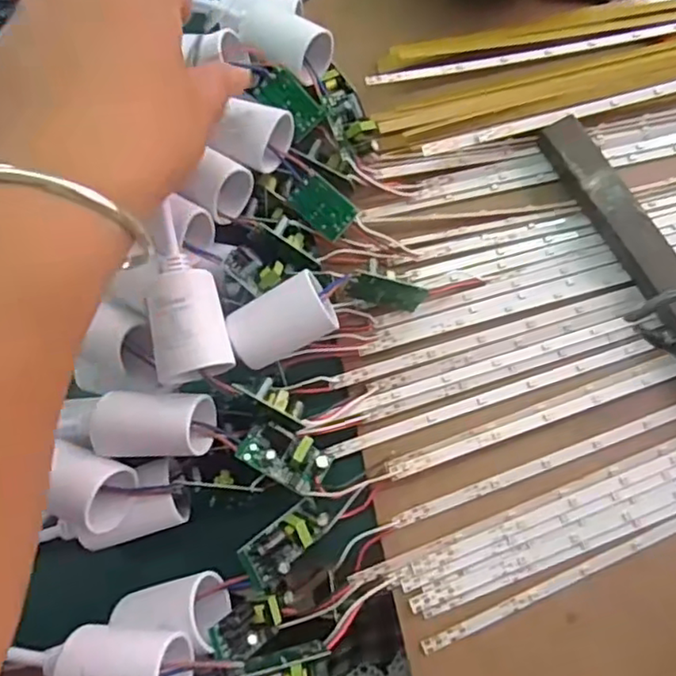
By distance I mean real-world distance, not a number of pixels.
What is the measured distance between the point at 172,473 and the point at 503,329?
0.551ft

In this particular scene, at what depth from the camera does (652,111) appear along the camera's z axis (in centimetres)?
31.7

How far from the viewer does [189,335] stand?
0.259 metres

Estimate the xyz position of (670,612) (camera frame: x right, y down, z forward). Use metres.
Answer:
(0.142, 0.117, 0.263)

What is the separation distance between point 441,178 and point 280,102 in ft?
0.302

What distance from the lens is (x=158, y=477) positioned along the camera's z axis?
291 millimetres

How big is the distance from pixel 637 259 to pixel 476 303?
80mm

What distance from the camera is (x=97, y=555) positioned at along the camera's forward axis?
0.973ft

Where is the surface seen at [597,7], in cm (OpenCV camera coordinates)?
(15.0, -19.1, 33.5)

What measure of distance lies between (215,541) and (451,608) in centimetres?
11.8

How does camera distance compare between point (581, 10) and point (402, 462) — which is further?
point (581, 10)

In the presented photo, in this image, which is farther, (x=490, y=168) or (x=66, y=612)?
(x=490, y=168)

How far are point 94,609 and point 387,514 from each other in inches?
5.11

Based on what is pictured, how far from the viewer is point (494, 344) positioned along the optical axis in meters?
0.299

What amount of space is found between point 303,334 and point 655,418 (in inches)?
6.55

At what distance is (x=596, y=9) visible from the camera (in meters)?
0.335

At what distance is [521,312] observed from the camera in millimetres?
302

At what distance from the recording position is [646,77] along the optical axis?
31.6cm

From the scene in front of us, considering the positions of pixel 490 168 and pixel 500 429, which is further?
pixel 490 168

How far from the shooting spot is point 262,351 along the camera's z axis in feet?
0.915

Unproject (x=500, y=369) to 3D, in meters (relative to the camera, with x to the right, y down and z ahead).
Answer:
(0.079, 0.015, 0.297)
